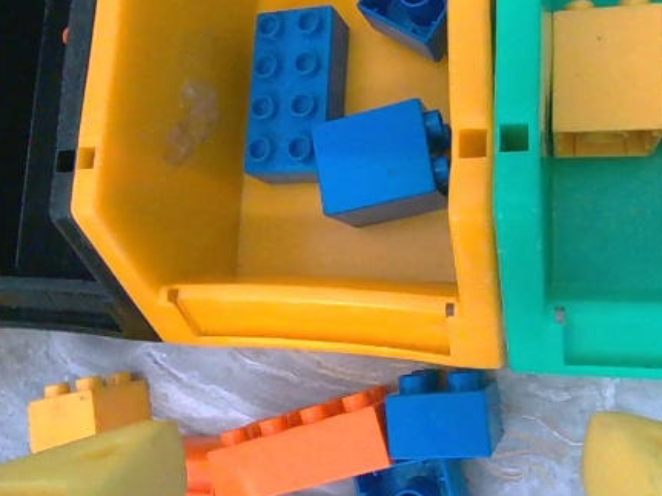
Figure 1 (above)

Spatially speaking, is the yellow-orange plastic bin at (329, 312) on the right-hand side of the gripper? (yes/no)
no
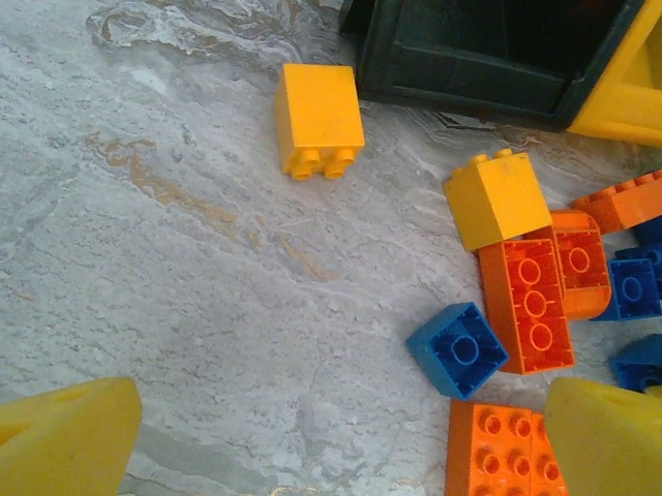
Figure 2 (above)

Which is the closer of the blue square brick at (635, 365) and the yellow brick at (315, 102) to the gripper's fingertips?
yellow brick
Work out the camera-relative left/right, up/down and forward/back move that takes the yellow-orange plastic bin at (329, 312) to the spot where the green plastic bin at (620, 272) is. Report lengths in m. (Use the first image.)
0.095 to the right, 0.011 up and 0.011 forward
